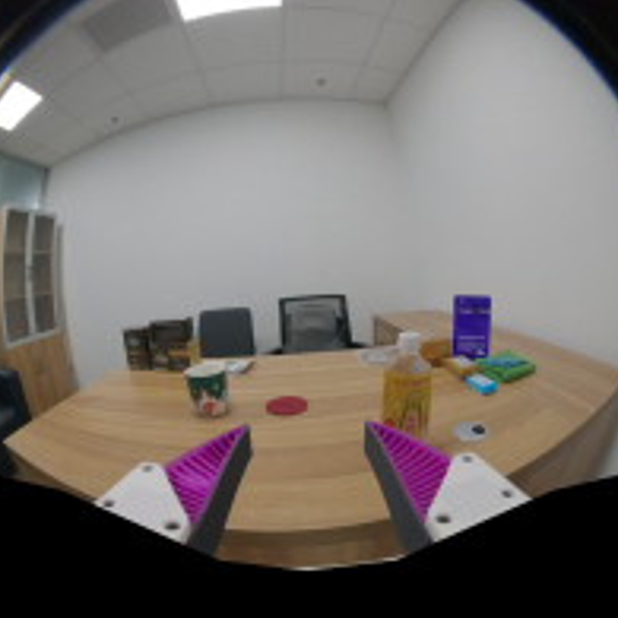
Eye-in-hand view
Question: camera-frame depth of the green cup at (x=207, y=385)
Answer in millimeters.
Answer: 498 mm

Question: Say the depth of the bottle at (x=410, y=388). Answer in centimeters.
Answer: 32.1 cm

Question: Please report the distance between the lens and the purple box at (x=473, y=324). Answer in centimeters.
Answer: 71.5 cm

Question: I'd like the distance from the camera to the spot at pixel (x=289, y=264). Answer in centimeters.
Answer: 196.8 cm

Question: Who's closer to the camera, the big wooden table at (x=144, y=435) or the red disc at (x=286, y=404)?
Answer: the big wooden table

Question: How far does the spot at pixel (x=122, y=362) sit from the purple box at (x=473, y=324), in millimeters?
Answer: 2366 mm

